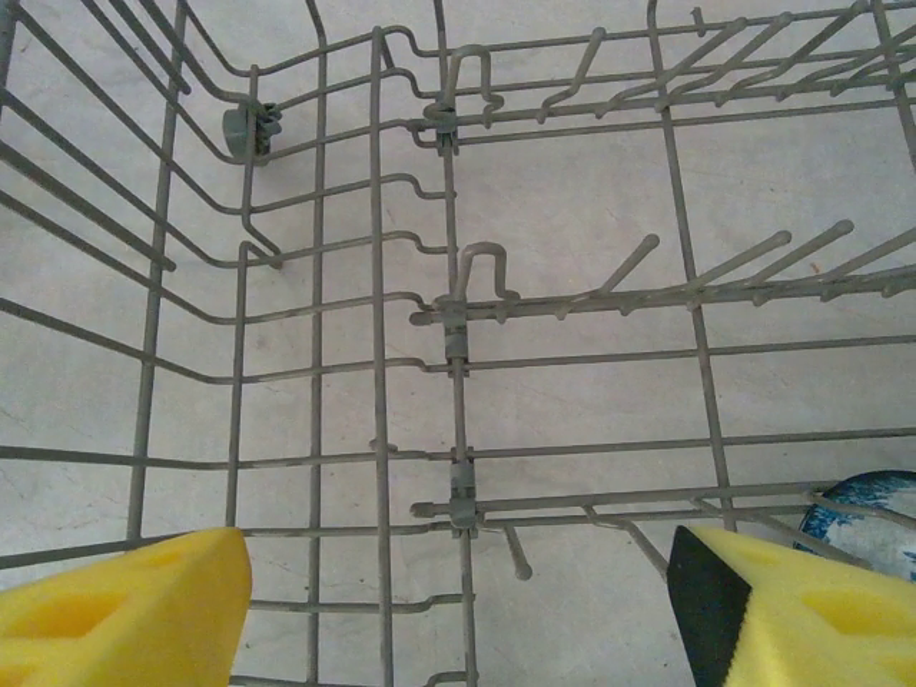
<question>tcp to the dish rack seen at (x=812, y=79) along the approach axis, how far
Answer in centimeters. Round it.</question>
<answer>Ignoring sideways offset, the dish rack seen at (x=812, y=79) is ahead of the fingertips along the gripper's pointing direction by 25 cm.</answer>
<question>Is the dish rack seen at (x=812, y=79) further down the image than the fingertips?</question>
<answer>No.</answer>
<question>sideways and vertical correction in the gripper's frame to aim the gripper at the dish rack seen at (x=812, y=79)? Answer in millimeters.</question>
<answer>To center the dish rack seen at (x=812, y=79) on the tool axis, the gripper moves 181 mm right and 69 mm up.</answer>
